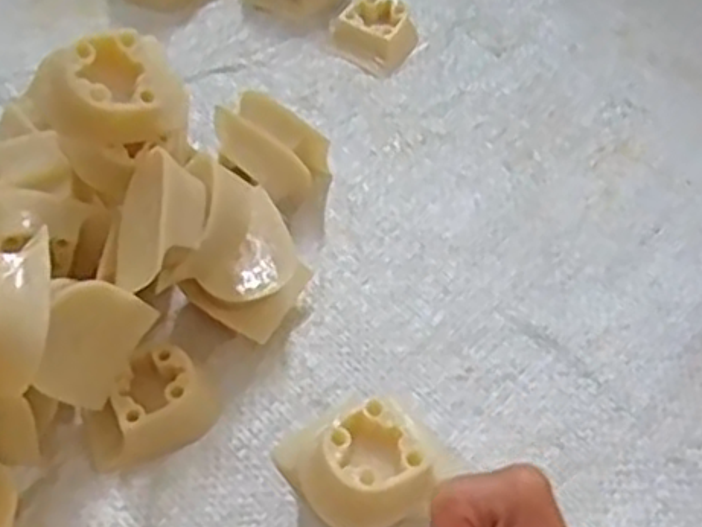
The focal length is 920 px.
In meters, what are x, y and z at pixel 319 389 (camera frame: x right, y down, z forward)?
(-0.012, 0.046, 0.339)

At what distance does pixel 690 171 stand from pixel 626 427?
144 mm

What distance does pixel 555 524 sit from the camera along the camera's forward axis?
199 millimetres

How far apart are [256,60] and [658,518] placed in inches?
10.86

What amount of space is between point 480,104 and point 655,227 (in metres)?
0.10

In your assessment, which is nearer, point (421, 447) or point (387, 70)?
point (421, 447)

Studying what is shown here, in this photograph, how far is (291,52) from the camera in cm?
45.3

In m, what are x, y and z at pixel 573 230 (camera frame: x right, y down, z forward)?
(0.096, -0.014, 0.391)

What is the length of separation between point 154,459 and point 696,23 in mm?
357

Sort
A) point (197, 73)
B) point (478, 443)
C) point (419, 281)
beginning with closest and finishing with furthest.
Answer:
point (478, 443), point (419, 281), point (197, 73)

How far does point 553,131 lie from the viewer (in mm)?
427

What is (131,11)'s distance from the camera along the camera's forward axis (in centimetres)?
47.2

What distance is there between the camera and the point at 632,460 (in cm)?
32.4

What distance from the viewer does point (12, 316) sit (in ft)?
0.87

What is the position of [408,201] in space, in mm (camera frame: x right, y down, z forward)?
(25, -27, 398)

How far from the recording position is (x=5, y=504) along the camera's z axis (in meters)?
0.29

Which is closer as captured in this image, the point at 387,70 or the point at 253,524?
the point at 253,524

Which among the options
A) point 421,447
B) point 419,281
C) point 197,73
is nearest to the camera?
point 421,447

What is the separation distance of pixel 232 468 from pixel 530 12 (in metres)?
0.29

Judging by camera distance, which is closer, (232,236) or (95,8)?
(232,236)

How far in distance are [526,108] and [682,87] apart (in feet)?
0.27

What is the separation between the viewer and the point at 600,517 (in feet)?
1.02

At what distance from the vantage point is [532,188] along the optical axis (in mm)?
404
